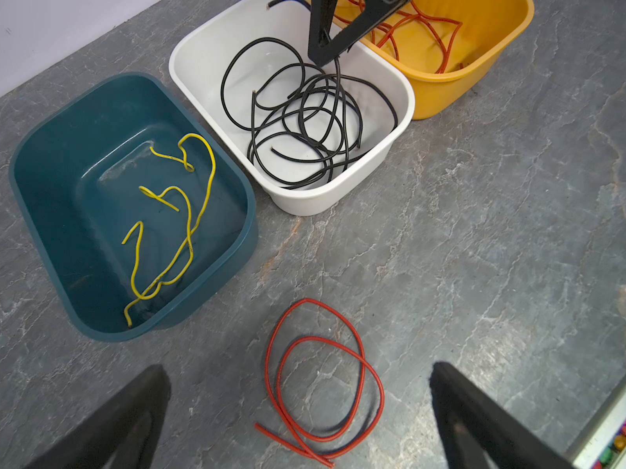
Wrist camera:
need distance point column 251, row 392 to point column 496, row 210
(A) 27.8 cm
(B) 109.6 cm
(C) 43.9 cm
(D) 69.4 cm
A

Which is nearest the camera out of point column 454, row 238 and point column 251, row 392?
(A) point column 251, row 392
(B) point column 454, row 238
A

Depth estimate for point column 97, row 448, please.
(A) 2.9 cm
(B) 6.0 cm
B

